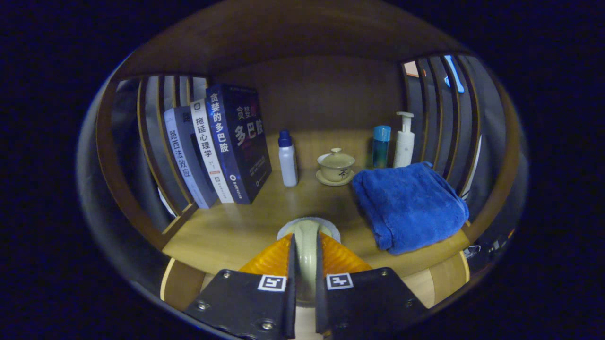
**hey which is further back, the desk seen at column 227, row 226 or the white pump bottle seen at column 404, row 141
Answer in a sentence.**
The white pump bottle is more distant.

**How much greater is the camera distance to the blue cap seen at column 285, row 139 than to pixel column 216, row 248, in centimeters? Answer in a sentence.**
The blue cap seen at column 285, row 139 is farther by 11.5 centimeters.

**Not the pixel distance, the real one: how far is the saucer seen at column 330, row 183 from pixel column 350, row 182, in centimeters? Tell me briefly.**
Best guess: 5.2 centimeters.

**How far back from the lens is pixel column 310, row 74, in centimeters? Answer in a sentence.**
That's 29.6 centimeters.

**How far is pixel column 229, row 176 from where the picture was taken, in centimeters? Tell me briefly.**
About 26.3 centimeters.

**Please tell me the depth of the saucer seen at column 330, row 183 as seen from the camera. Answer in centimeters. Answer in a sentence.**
I'd say 32.3 centimeters.

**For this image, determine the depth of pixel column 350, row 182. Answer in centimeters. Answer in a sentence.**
I'd say 33.9 centimeters.

